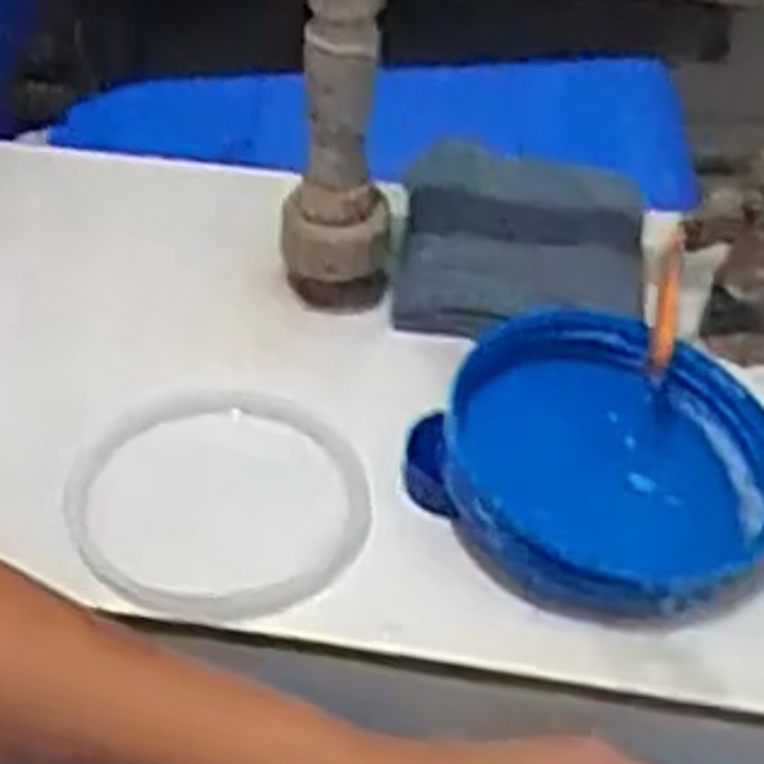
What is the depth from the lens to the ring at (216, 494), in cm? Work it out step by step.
Opposite edges: (63, 507), (372, 507)
Physical span across the line of sight ≈ 11.6 cm
Apparent span = 372 - 63 = 309 px
Focal length ≈ 1510 px
Depth = focal length × physical span / apparent span = 1510 × 11.6 / 309 = 56.7 cm
